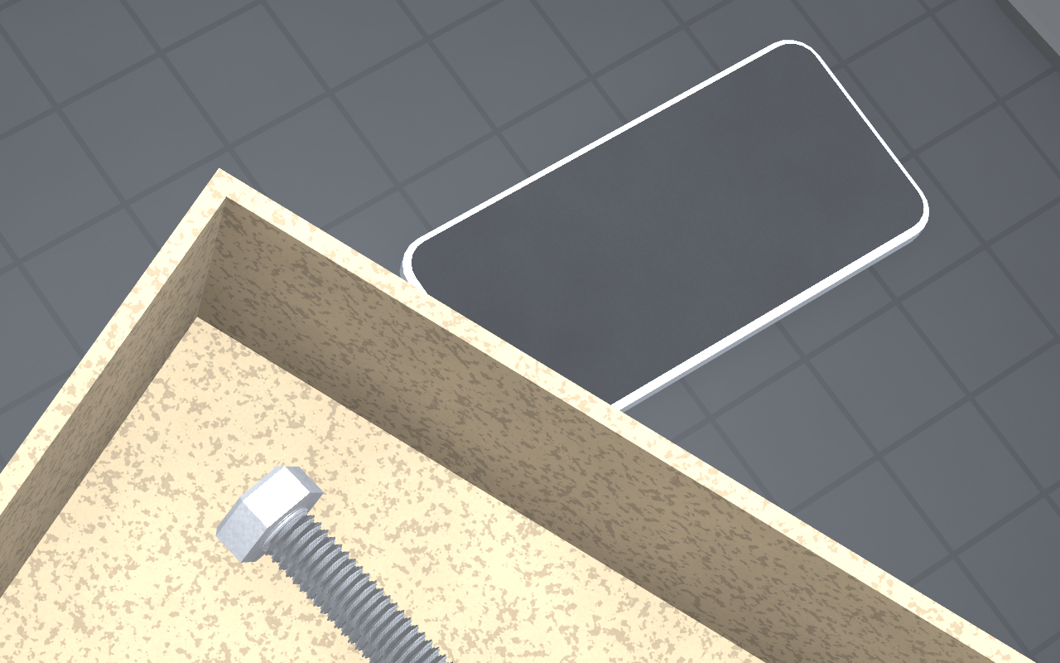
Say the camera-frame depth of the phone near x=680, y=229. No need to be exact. 87 centimeters
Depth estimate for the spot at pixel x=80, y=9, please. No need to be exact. 87 centimeters
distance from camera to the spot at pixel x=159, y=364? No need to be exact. 82 centimeters
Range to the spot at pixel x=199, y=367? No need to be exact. 83 centimeters
